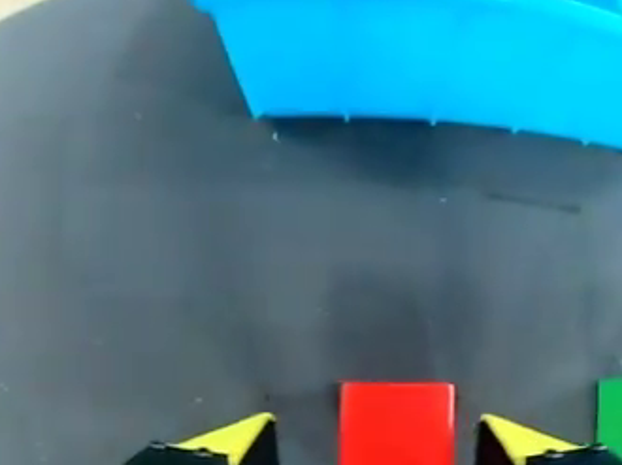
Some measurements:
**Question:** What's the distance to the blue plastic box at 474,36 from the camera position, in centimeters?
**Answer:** 10.3 centimeters

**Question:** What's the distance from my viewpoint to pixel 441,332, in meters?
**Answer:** 0.123 meters

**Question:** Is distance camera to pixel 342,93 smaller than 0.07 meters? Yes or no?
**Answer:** No

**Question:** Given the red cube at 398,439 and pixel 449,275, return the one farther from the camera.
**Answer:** Pixel 449,275

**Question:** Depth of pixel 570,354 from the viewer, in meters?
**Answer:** 0.114 meters

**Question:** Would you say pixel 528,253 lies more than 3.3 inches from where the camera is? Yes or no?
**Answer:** Yes

